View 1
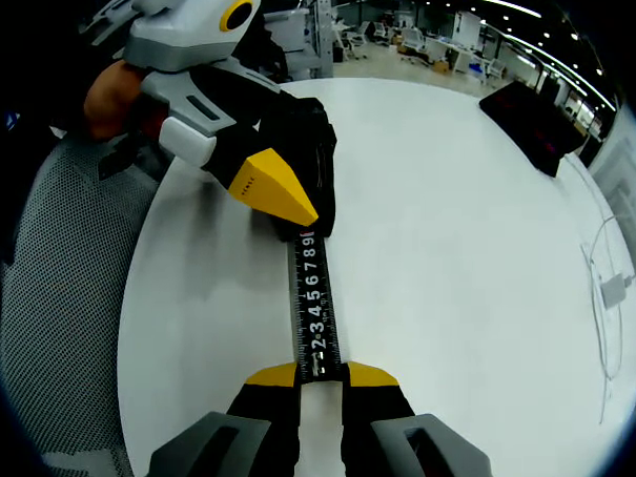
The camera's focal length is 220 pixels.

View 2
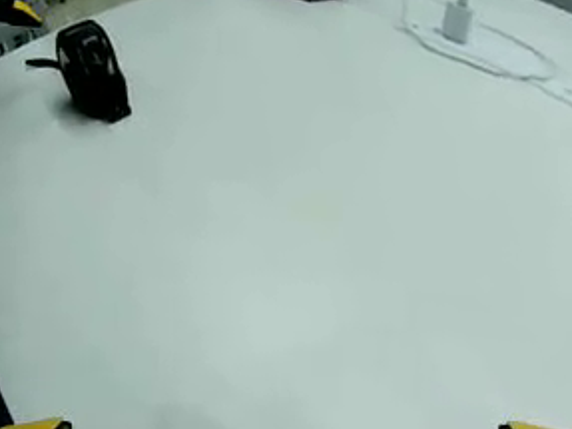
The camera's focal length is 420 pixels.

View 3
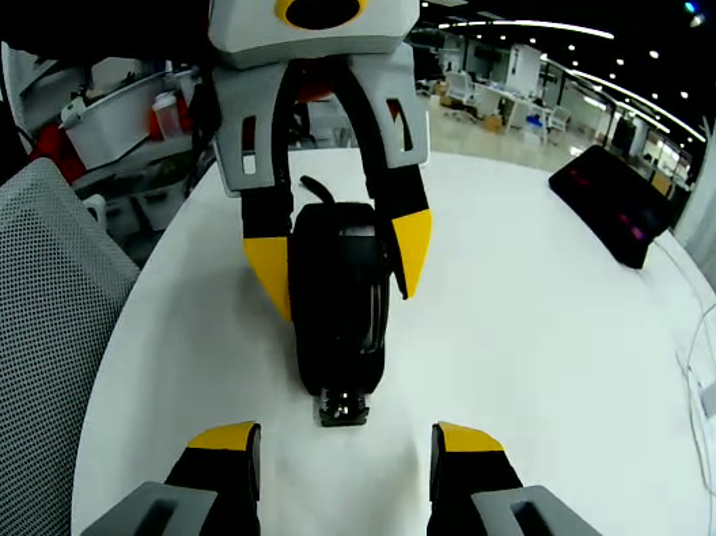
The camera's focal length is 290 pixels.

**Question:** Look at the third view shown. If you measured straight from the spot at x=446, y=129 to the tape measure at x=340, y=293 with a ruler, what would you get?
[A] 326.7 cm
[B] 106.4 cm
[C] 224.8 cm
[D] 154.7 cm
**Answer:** A

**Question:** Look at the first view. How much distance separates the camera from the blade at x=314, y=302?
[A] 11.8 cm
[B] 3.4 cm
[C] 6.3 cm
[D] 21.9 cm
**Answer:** A

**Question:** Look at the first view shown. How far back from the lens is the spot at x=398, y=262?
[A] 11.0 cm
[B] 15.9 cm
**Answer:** B

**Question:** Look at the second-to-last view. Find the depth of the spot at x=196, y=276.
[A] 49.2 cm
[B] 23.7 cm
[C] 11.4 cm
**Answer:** B

